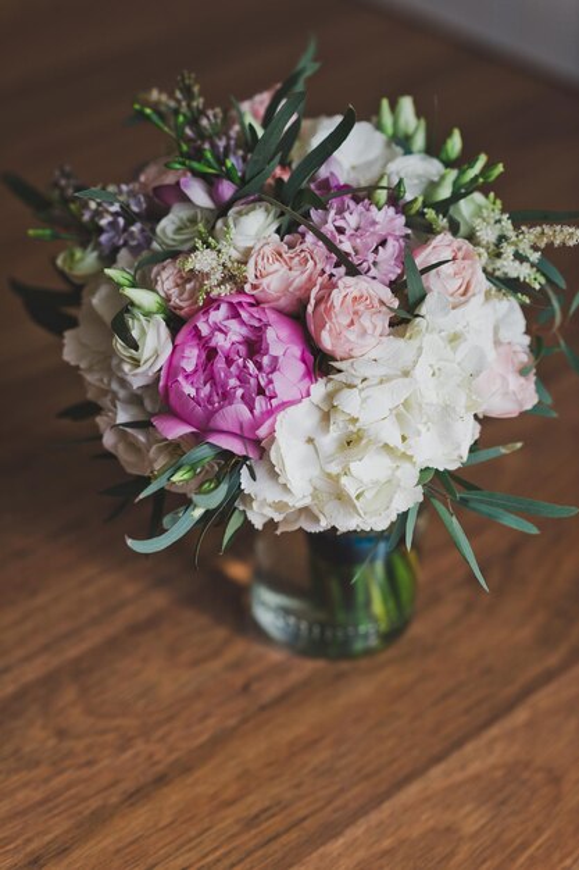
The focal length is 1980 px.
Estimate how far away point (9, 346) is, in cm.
147.0
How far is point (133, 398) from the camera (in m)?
1.088
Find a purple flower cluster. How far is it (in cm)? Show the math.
Position in the image: (363, 236)
Opposite edges: (314, 209), (403, 261)
Span in pixels = √((403 - 314)² + (261 - 209)²) = 103 px
Actual span ≈ 5.4 cm
Distance = focal length × actual span / span in pixels = 1980 × 5.4 / 103 = 103.8 cm
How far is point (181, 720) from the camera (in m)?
1.189
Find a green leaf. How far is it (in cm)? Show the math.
Position in the image: (318, 156)
Opposite edges: (283, 200), (354, 111)
Span in pixels = √((354 - 283)² + (200 - 111)²) = 114 px
Actual span ≈ 6.0 cm
Distance = focal length × actual span / span in pixels = 1980 × 6.0 / 114 = 104.2 cm
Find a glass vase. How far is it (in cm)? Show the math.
Position in the image: (332, 591)
Opposite edges: (252, 587), (414, 595)
Span in pixels = √((414 - 252)² + (595 - 587)²) = 162 px
Actual span ≈ 10.1 cm
Distance = focal length × actual span / span in pixels = 1980 × 10.1 / 162 = 123.4 cm
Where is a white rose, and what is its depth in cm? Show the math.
Position in the image: (351, 150)
Opposite edges: (300, 134), (389, 161)
Span in pixels = √((389 - 300)² + (161 - 134)²) = 93 px
Actual span ≈ 5.2 cm
Distance = focal length × actual span / span in pixels = 1980 × 5.2 / 93 = 110.7 cm
